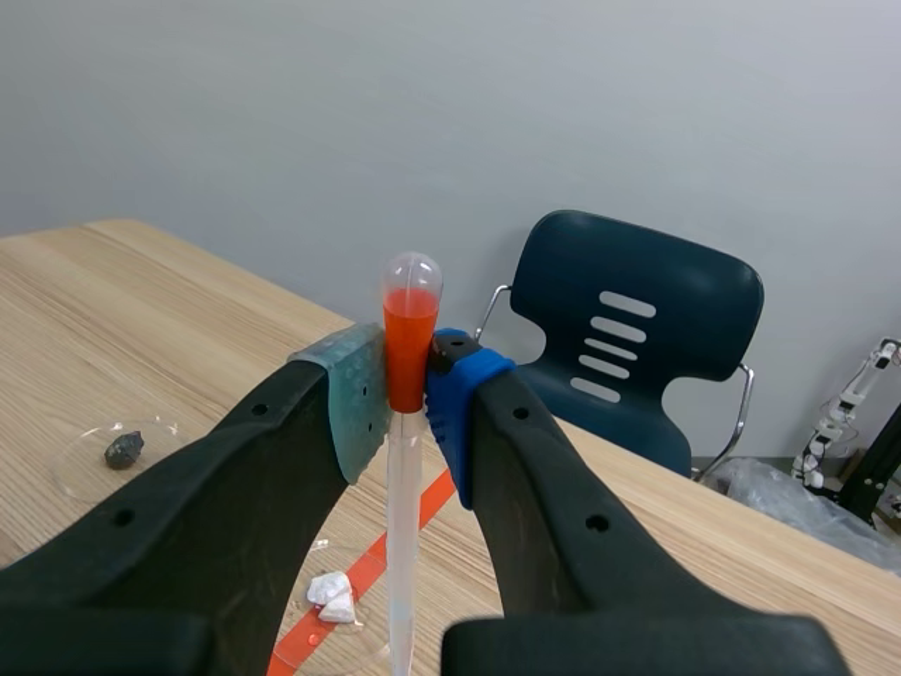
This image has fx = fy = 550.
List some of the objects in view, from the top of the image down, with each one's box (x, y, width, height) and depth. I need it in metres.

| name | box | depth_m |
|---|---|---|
| dark blue chair | [474, 211, 289, 265] | 1.077 |
| clear petri dish | [52, 417, 138, 87] | 0.407 |
| dark gray stone | [104, 431, 41, 39] | 0.412 |
| clear plastic bag | [705, 458, 196, 118] | 1.544 |
| orange tape strip | [267, 470, 188, 206] | 0.330 |
| clear petri dish | [273, 541, 116, 135] | 0.329 |
| white chalk piece | [307, 572, 44, 34] | 0.350 |
| white chalk piece | [318, 592, 38, 32] | 0.341 |

